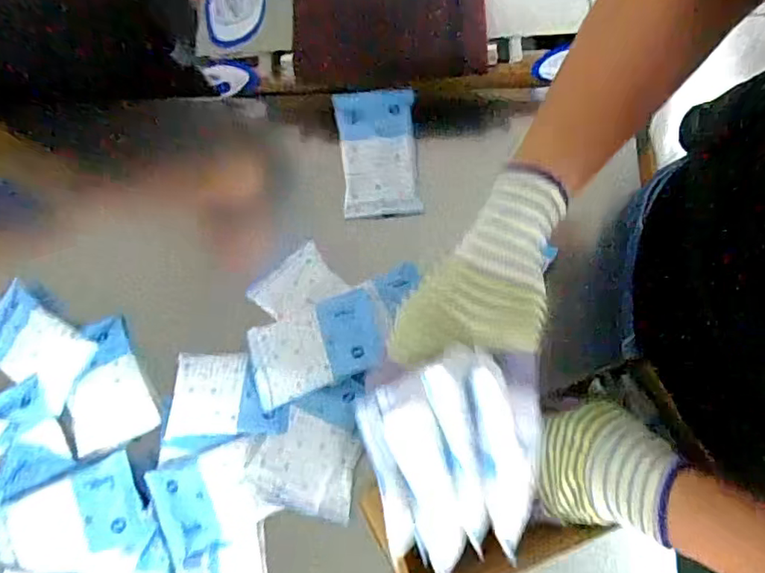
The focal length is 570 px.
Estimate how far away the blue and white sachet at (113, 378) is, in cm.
59.4
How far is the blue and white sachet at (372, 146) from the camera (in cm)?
61.5
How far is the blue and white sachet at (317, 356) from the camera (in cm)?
56.2
